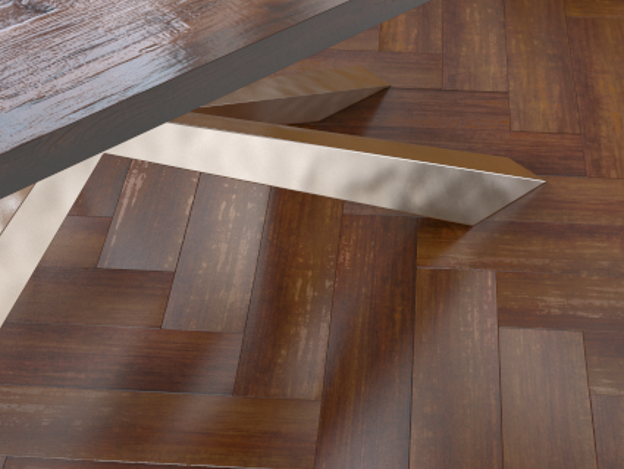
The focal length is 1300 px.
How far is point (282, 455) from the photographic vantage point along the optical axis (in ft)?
6.23

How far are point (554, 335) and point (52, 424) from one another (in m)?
0.78

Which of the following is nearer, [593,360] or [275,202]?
[593,360]

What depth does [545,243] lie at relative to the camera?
2.24 m

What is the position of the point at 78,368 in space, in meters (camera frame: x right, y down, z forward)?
(-0.36, 0.20, 2.03)

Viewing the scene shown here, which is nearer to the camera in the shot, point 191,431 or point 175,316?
point 191,431

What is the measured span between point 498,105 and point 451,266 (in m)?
0.49

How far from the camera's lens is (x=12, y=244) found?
6.03 ft

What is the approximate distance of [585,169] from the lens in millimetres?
2393

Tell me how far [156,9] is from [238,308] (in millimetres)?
820

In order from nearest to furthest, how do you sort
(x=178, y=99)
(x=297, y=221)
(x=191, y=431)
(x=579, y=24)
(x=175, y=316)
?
(x=178, y=99), (x=191, y=431), (x=175, y=316), (x=297, y=221), (x=579, y=24)

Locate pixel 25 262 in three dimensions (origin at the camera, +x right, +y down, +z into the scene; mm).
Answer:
(-401, 38, 1848)

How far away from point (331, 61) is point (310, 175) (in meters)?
0.65

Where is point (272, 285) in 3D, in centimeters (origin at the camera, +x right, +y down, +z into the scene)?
(-7, 8, 217)

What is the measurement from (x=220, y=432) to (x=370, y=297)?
36 cm

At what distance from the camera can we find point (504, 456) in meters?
1.89

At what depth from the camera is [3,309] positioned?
6.01 ft

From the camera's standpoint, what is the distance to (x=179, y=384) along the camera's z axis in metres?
2.00

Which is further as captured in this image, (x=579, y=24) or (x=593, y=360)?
(x=579, y=24)

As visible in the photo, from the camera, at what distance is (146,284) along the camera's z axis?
2.18 metres

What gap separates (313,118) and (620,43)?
72cm

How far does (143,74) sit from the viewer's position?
1298mm

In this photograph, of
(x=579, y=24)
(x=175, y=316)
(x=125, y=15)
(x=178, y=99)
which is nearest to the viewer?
(x=178, y=99)
